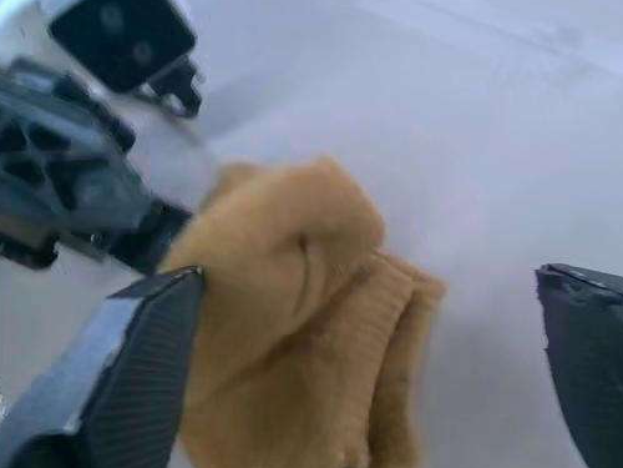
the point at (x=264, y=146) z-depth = 25 centimeters.
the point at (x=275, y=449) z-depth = 12 centimeters.
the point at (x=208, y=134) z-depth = 26 centimeters.
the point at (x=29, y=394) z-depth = 6 centimeters.
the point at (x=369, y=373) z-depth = 13 centimeters.
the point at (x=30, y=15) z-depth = 17 centimeters.
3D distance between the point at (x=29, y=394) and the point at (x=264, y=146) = 20 centimeters.
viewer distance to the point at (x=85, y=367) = 6 centimeters.
